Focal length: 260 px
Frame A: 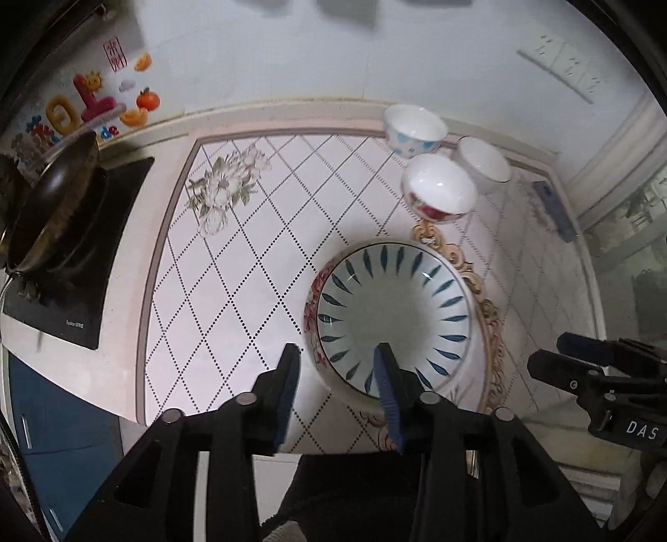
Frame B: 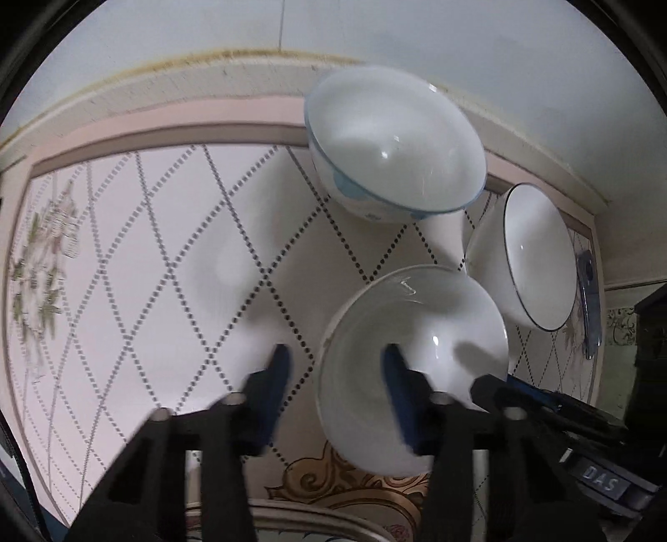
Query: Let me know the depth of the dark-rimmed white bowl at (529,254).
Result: Relative to the camera, the dark-rimmed white bowl at (529,254) sits at a depth of 8 in.
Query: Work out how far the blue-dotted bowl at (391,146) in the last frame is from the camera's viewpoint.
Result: As far as I can tell, the blue-dotted bowl at (391,146) in the last frame is 7 in from the camera.
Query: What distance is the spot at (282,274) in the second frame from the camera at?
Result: The range from the camera to the spot at (282,274) in the second frame is 6 in.
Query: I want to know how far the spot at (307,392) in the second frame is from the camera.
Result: From where the picture was taken, the spot at (307,392) in the second frame is about 6 in away.
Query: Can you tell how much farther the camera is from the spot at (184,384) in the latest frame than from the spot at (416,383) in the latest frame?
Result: Subtracting the depth of the spot at (416,383) in the latest frame from that of the spot at (184,384) in the latest frame gives 2 in.
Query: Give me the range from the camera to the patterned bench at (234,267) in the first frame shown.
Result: In camera coordinates, the patterned bench at (234,267) in the first frame shown has a depth of 13 in.
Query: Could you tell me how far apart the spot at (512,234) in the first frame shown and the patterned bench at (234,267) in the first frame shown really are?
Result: The real-world distance between the spot at (512,234) in the first frame shown and the patterned bench at (234,267) in the first frame shown is approximately 18 in.
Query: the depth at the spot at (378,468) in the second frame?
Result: The spot at (378,468) in the second frame is at a depth of 4 in.
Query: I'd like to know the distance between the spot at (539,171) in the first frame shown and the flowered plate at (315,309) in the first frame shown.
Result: The distance separating the spot at (539,171) in the first frame shown and the flowered plate at (315,309) in the first frame shown is roughly 25 in.
